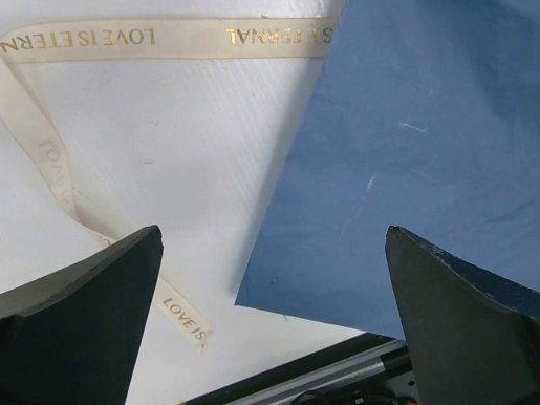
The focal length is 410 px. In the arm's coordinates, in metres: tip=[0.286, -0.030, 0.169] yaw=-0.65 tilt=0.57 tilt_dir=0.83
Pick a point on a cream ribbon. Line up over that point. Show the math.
Cream ribbon: at (150, 35)
Going straight down, the gripper lands at: (263, 144)
Gap right in the picture ≈ -0.072 m
Gap up in the picture ≈ 0.073 m
Picture right, in the arm's axes = (cos(yaw), sin(yaw)) = (cos(-0.65), sin(-0.65)) = (0.796, -0.605)
Picture up, in the arm's axes = (-sin(yaw), cos(yaw)) = (0.605, 0.796)
Move = gap right × picture right + gap up × picture up = -0.072 × (0.796, -0.605) + 0.073 × (0.605, 0.796) = (-0.013, 0.102) m
Goal = tip + move = (0.286, -0.030) + (-0.013, 0.102) = (0.273, 0.072) m
Distance to move = √((-0.013)² + 0.102²) = 0.103 m
Lined up before moving (within 0.02 m)? 0.103 ≥ 0.02, so no
